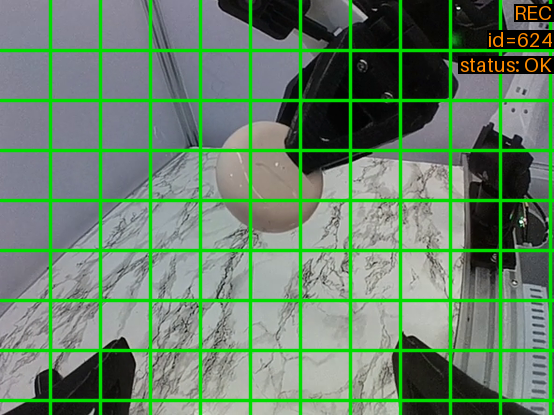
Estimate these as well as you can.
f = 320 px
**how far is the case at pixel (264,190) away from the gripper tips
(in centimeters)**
6.4

